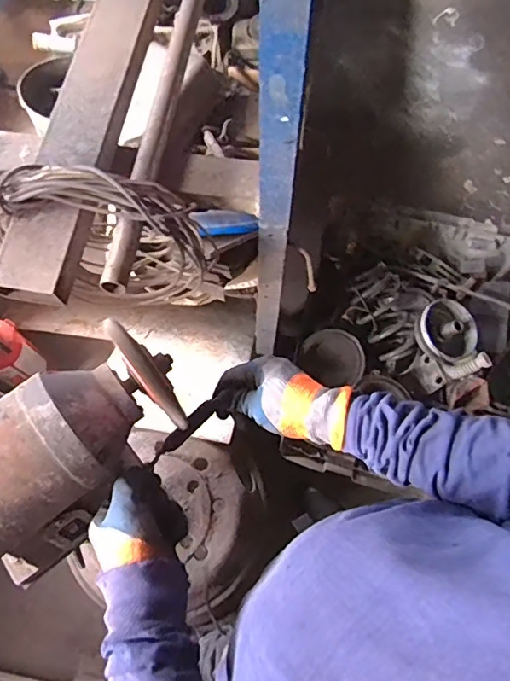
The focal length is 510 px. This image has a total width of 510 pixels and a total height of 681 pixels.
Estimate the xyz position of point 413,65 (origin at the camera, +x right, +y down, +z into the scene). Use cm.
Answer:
(66.7, -115.9, 214.2)

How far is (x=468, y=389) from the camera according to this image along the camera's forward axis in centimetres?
154.0

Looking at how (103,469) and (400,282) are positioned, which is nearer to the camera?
(103,469)

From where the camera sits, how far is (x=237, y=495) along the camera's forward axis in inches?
48.12

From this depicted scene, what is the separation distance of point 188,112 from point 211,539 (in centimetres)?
105.4

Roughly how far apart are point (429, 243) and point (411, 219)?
10.2cm

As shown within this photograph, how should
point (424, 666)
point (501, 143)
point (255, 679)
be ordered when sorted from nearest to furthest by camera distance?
point (424, 666) → point (255, 679) → point (501, 143)

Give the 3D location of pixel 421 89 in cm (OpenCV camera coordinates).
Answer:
(68.8, -103.6, 209.6)

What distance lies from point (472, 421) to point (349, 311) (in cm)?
112.1

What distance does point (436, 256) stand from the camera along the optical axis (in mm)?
1723

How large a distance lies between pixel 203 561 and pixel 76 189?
873 millimetres

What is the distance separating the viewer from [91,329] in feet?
5.123

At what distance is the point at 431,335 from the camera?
150.8cm

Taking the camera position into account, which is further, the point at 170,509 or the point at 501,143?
the point at 501,143

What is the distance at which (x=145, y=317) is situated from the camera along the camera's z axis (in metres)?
1.583

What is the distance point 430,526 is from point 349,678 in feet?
0.511

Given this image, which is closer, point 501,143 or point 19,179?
point 19,179

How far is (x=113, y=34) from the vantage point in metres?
0.891

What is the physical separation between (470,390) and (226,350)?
2.453 ft

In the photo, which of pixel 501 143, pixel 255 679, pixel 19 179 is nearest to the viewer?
pixel 255 679

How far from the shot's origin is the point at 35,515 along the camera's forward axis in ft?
1.533

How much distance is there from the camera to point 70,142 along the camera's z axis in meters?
0.788

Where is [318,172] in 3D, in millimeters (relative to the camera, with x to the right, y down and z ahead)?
(210, -555, 1683)
